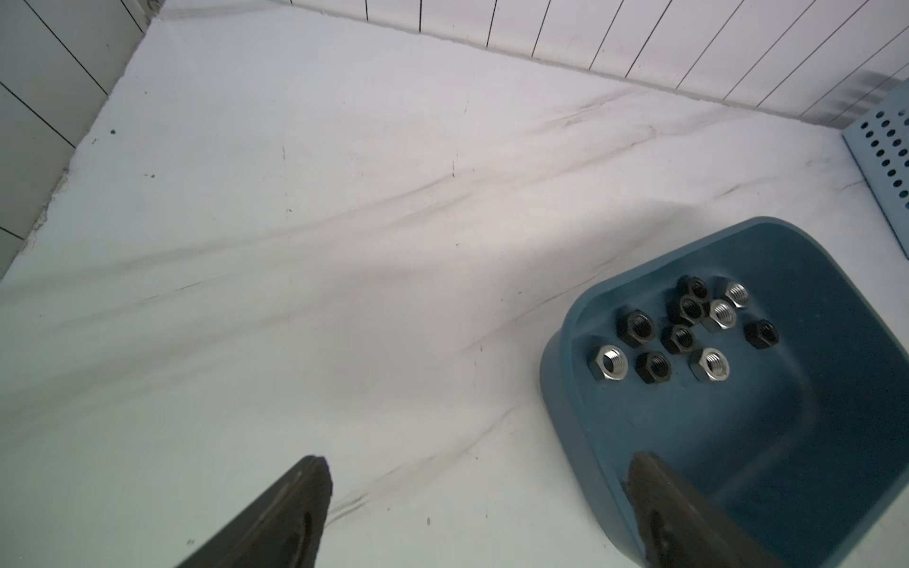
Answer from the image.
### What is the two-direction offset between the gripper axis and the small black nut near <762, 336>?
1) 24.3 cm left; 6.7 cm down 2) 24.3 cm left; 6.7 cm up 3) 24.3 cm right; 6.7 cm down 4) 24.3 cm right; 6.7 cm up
3) 24.3 cm right; 6.7 cm down

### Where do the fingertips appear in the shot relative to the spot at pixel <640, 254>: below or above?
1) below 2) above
1) below

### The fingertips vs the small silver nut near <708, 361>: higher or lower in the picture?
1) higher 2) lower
2) lower

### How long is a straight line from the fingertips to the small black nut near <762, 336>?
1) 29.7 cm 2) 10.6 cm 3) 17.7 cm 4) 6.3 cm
1) 29.7 cm

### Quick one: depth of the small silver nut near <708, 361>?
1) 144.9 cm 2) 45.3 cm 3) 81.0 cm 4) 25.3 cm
4) 25.3 cm

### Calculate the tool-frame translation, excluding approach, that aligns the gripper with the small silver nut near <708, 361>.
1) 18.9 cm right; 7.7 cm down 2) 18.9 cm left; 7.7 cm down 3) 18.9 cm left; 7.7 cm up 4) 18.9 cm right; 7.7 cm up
1) 18.9 cm right; 7.7 cm down

